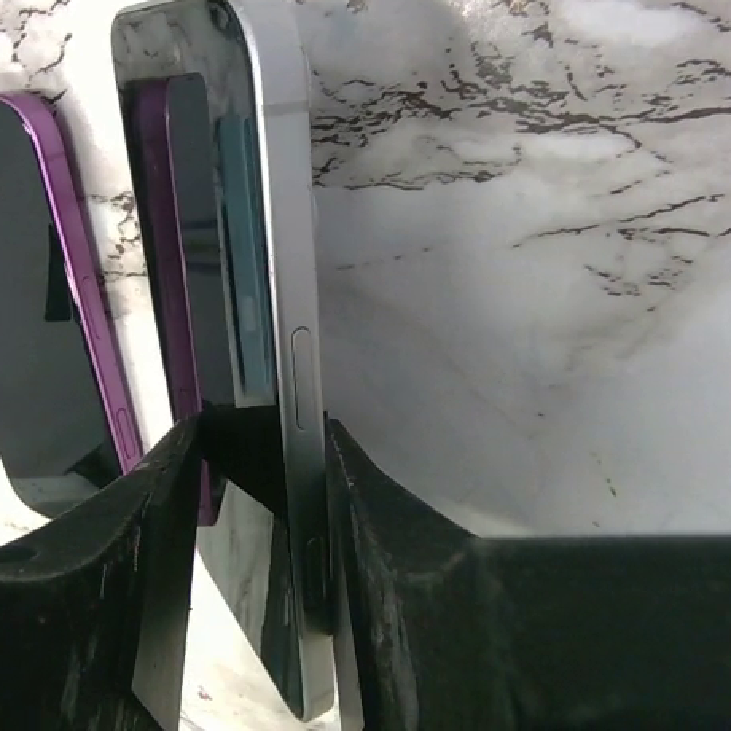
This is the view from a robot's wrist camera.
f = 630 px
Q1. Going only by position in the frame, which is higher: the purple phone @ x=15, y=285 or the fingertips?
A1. The purple phone @ x=15, y=285.

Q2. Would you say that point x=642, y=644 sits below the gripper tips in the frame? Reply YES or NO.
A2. YES.

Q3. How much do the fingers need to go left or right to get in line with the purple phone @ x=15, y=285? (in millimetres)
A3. 71 millimetres to the left.

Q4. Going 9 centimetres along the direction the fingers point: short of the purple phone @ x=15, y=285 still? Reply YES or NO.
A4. NO.

